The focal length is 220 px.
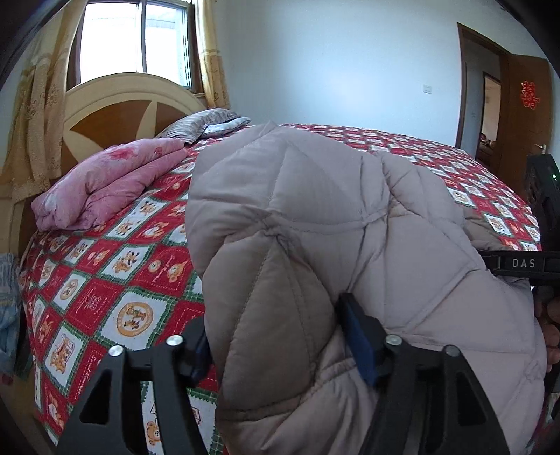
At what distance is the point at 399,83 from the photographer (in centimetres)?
149.3

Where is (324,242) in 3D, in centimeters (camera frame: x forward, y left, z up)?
(9.9, -2.0, 0.0)

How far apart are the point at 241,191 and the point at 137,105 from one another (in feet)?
4.364

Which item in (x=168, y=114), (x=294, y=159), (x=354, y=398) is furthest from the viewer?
(x=168, y=114)

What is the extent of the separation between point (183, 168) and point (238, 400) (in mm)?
707

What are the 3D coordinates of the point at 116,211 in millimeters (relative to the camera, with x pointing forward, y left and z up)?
(420, 416, 74)

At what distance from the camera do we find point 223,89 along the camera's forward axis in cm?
146.0

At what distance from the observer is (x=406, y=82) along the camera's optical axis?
145.6 cm

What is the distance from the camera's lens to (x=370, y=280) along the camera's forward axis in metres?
0.100

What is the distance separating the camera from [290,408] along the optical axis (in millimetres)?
76

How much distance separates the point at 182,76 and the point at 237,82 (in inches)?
30.13

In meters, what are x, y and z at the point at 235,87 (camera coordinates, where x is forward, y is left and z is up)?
(1.913, 0.529, 1.714)

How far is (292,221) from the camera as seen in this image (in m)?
0.094

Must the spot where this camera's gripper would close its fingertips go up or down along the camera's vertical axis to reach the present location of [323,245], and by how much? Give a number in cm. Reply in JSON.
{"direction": "up", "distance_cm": 3.3}

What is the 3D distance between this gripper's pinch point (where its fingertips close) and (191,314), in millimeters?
138

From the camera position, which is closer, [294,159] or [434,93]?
[294,159]

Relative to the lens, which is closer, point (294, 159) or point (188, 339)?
point (188, 339)

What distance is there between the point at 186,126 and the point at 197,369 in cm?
122.2

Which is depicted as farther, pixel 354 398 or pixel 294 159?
pixel 294 159

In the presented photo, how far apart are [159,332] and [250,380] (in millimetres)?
171

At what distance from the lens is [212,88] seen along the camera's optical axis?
1391 millimetres

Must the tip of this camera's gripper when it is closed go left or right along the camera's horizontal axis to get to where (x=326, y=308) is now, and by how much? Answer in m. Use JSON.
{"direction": "right", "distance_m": 0.020}

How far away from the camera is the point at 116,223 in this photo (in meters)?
0.387

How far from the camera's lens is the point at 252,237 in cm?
8.8

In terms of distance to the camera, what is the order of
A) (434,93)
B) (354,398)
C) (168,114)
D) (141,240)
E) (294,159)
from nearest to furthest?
(354,398)
(294,159)
(141,240)
(168,114)
(434,93)

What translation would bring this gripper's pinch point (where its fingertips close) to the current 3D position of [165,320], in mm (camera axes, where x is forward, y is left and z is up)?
(75, 132, -54)

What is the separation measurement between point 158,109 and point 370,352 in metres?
1.519
